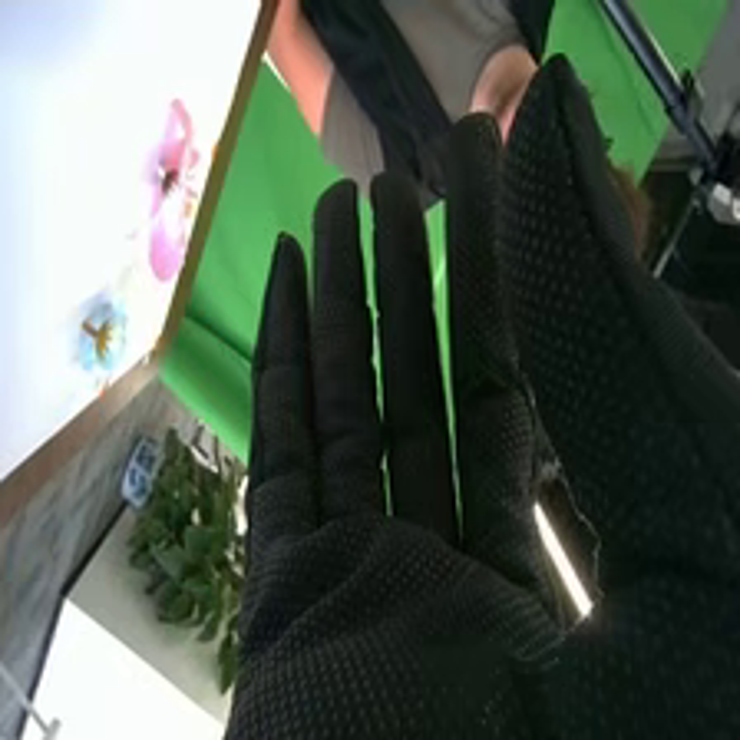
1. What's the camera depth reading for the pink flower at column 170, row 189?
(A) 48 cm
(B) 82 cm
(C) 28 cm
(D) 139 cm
C
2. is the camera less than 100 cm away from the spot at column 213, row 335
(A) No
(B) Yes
A
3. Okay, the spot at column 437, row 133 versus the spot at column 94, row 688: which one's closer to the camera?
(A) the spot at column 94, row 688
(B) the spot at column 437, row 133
B
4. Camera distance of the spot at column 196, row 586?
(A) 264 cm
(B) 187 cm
A
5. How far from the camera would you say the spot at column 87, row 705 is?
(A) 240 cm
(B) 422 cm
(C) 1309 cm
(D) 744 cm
A
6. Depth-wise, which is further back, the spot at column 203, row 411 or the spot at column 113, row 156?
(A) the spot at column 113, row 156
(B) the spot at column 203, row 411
B
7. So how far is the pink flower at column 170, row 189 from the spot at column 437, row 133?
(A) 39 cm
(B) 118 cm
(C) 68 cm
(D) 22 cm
C
